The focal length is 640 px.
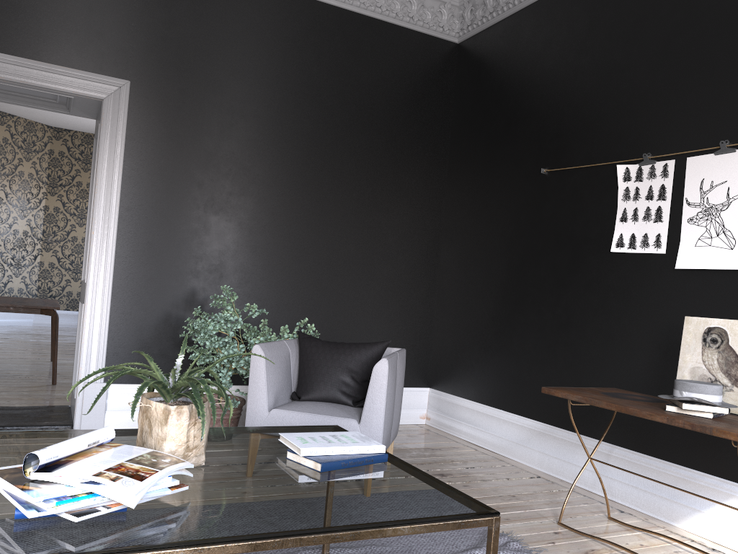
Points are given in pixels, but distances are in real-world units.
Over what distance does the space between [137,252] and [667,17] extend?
387cm

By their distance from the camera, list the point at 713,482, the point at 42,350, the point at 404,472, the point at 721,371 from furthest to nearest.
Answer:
the point at 42,350 > the point at 713,482 > the point at 721,371 > the point at 404,472

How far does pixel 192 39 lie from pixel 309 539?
4346 millimetres

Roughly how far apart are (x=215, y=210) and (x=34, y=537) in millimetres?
3844

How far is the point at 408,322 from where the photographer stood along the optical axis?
5.78m

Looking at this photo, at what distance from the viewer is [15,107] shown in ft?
36.8

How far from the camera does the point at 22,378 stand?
6467mm

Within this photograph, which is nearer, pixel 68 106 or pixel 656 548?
pixel 656 548

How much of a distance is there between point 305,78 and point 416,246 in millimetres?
1728

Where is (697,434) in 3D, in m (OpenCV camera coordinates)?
(1.79, 0.79, 3.49)

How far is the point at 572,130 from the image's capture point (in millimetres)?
4523

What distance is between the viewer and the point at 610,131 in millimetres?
4216

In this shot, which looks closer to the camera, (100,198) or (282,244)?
(100,198)

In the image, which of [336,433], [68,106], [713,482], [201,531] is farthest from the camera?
[68,106]

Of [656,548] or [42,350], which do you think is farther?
[42,350]

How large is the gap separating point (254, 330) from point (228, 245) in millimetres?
732

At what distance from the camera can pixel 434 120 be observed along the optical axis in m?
5.83

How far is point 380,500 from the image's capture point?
175 centimetres

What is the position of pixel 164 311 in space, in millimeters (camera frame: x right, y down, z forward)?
(-1539, 167, 4812)

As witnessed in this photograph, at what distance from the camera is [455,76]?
233 inches

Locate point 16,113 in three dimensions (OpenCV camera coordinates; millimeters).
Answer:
(-6457, -3222, 11695)

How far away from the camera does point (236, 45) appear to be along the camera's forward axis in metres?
5.00

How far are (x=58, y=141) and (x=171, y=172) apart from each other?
924cm
